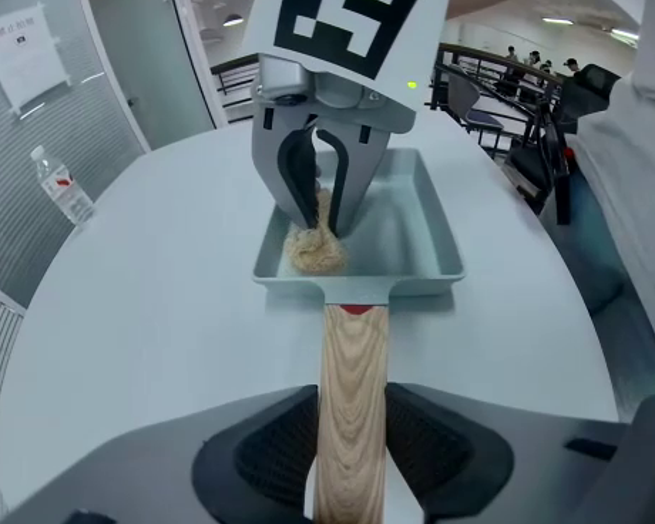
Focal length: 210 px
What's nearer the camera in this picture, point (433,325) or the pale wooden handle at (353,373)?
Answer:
The pale wooden handle at (353,373).
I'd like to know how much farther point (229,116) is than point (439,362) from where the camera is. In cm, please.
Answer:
Roughly 161.7 centimeters.
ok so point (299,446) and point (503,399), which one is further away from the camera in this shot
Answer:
Point (503,399).
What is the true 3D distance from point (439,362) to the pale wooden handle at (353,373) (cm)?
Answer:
Roughly 7.2 centimeters.
